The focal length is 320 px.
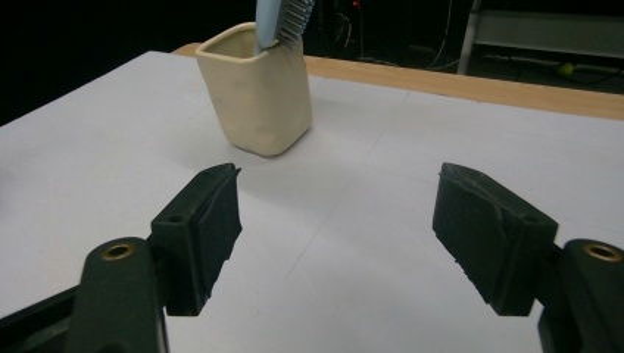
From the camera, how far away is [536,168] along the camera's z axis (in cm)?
27.9

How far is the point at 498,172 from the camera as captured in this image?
281 millimetres

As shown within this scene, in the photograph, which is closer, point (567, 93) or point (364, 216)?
point (364, 216)

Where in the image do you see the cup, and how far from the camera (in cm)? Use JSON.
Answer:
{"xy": [259, 88], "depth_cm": 27.4}

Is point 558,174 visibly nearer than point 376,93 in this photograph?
Yes

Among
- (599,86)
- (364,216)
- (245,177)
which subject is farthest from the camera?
(599,86)

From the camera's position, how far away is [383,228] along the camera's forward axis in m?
0.252

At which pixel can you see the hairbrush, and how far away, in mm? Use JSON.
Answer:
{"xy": [277, 18], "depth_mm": 239}

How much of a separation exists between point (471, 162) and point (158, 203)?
0.297 m

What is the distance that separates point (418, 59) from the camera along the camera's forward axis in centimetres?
179.7

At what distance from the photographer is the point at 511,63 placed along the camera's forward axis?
1761 millimetres

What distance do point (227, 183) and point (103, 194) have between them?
30.1cm

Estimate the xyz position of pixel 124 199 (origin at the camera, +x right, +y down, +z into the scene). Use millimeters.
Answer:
(-185, 23, 315)

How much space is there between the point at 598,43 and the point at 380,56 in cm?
94.0

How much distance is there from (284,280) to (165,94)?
373 mm

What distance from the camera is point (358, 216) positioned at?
0.263m

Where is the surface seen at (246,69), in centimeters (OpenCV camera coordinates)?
(-5.4, -8.8, 26.3)

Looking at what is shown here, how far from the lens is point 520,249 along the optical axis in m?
0.068

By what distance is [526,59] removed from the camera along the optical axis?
1.703 m
